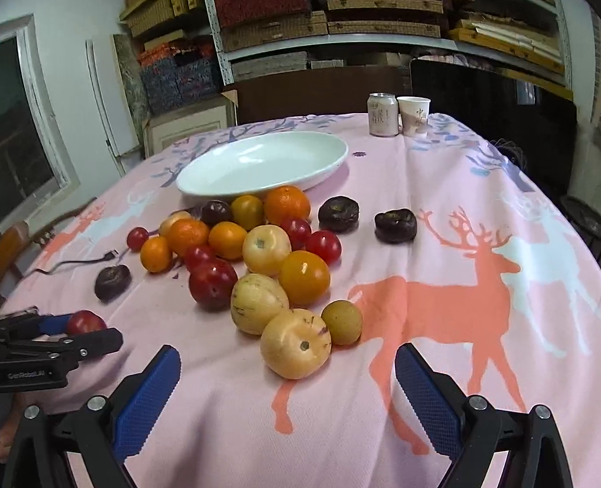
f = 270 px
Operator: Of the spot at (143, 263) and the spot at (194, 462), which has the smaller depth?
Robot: The spot at (194, 462)
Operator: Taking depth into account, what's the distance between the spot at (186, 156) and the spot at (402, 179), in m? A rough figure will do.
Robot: About 0.51 m
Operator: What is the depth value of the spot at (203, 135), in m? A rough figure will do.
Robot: About 0.74 m
